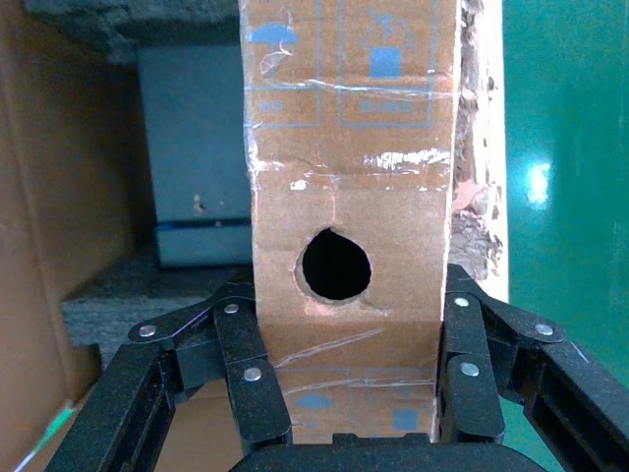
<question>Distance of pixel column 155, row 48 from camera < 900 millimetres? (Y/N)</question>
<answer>Y.</answer>
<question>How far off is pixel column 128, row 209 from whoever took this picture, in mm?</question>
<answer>482</answer>
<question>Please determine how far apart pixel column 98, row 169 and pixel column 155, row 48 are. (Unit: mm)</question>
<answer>130</answer>
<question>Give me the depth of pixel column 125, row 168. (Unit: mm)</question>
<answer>479</answer>
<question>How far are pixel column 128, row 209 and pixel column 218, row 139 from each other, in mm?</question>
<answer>138</answer>
